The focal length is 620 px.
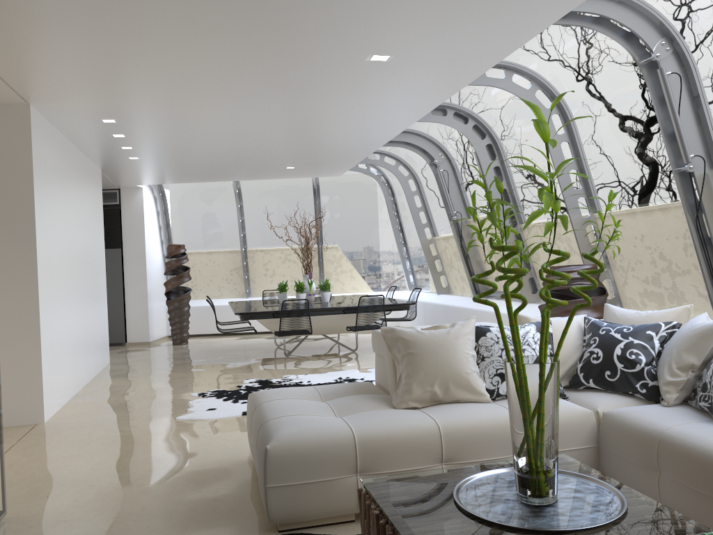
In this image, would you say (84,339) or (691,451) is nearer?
(691,451)

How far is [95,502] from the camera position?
360 cm

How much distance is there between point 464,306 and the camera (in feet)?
30.0

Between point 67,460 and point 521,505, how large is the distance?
351 cm

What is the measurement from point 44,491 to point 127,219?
823 centimetres

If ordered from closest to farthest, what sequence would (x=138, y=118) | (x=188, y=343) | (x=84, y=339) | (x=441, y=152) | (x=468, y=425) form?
(x=468, y=425) → (x=138, y=118) → (x=84, y=339) → (x=441, y=152) → (x=188, y=343)

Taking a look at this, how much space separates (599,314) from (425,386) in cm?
242

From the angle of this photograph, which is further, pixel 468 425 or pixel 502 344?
pixel 502 344

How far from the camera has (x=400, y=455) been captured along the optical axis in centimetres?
315

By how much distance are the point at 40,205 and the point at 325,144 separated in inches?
140

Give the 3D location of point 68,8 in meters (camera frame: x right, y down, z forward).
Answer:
(-1.69, -1.52, 3.63)

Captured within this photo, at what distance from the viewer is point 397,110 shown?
21.0 feet

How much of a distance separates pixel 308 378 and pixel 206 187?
620cm

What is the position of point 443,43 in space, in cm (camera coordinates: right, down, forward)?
(64, -163, 450)

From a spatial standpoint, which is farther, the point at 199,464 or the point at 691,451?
the point at 199,464

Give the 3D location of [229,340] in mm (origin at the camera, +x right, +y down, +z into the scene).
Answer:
(-2384, 1365, 11585)

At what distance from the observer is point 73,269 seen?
7.10 meters

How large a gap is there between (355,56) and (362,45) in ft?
0.78

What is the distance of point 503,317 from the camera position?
25.9ft

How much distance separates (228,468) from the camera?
4.12 metres

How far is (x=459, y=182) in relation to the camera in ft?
30.1

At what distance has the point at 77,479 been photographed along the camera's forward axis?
13.2 ft

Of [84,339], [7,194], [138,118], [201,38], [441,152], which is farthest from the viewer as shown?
[441,152]
